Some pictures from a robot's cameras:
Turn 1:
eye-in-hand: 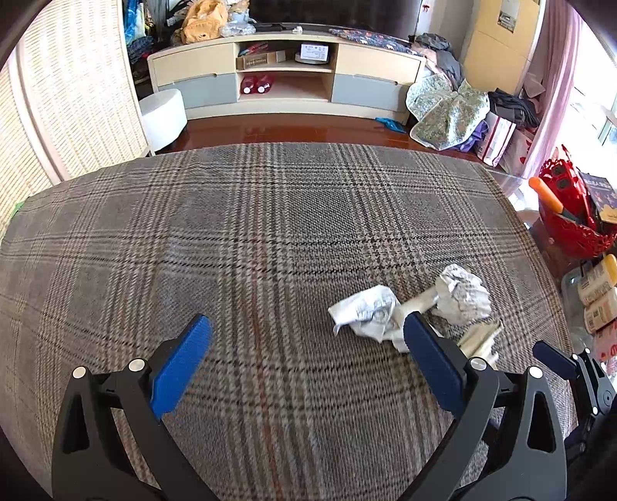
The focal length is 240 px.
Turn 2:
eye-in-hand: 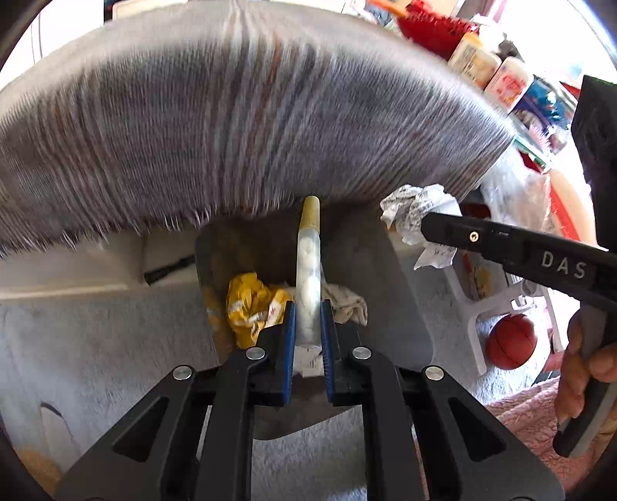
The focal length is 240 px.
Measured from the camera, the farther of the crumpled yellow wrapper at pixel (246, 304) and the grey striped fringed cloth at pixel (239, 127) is the crumpled yellow wrapper.
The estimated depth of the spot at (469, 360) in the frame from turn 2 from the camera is 45 centimeters.
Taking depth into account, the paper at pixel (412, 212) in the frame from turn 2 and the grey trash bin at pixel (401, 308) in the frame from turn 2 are 12 centimeters apart.
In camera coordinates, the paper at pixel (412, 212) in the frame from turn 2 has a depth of 14 centimeters.
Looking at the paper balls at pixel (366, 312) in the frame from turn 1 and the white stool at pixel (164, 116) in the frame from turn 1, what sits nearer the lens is the paper balls.
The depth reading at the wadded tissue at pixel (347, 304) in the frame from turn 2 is 31 centimeters.
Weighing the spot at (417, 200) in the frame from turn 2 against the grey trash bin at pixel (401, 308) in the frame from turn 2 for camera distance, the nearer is the spot at (417, 200) in the frame from turn 2.
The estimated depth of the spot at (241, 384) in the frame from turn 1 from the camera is 14 centimeters.
